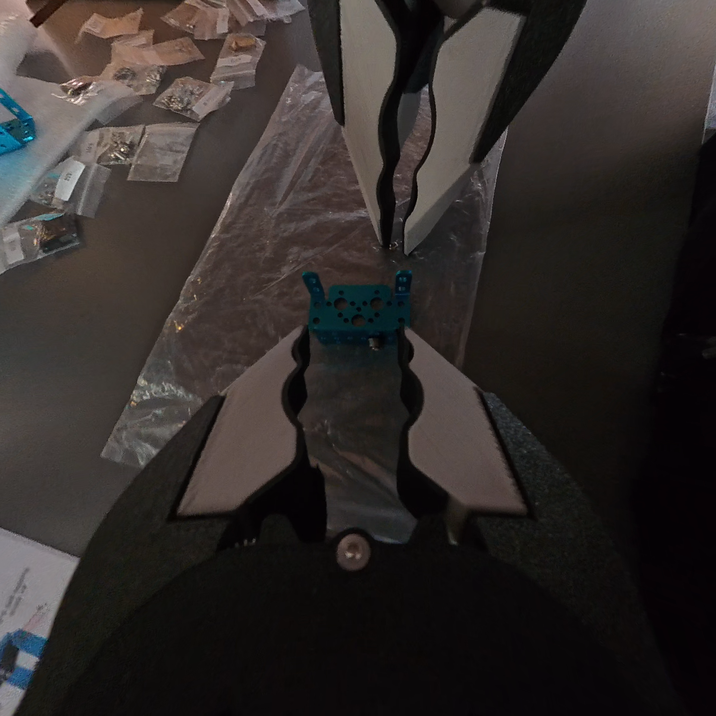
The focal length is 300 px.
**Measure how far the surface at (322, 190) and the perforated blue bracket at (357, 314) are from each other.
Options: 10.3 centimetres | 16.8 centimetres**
10.3 centimetres

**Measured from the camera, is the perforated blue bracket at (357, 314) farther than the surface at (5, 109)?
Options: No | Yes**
No

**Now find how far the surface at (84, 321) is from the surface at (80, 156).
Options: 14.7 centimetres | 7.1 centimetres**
14.7 centimetres

